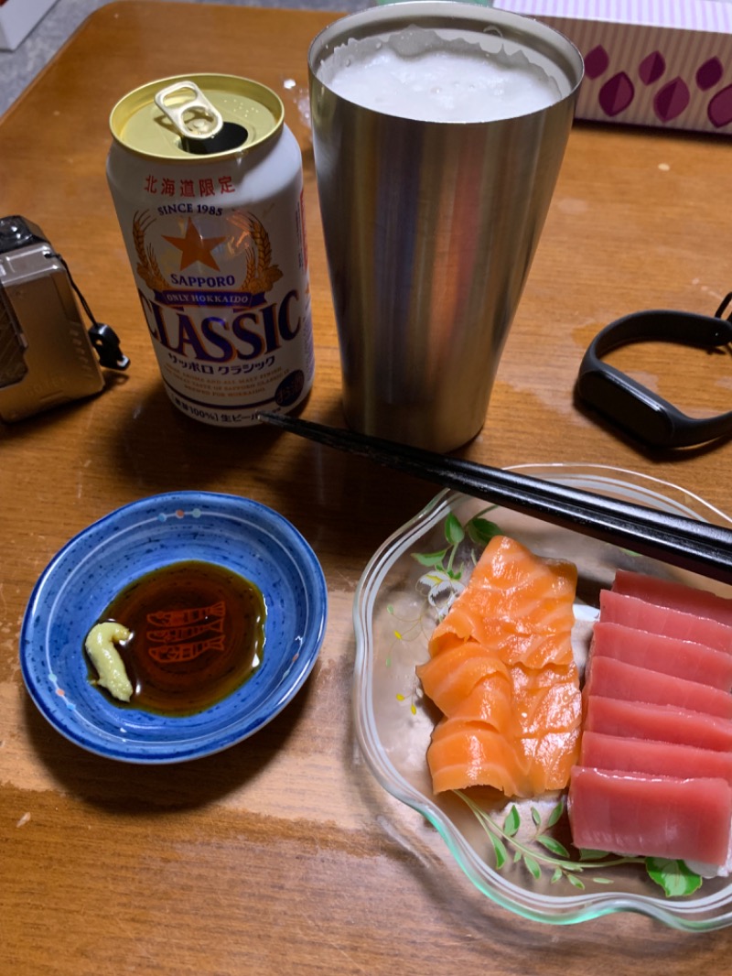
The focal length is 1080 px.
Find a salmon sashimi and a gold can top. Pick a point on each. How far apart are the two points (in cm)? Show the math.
Salmon sashimi: pixel (520, 682), depth ≈ 33.8 cm
Gold can top: pixel (198, 117), depth ≈ 35.2 cm
Offset across the image ≈ 21.0 cm
Depth offset = 35.2 - 33.8 = 1.4 cm
Distance = √(offset across the image² + depth offset²) = √(21.0² + 1.4²) = 21.0 cm
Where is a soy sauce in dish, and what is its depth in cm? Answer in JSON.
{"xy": [189, 636], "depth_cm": 35.1}
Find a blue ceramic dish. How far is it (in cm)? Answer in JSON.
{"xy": [141, 556], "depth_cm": 37.3}
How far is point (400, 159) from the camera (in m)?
0.309
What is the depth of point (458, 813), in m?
0.314
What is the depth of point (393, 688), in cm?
33.9
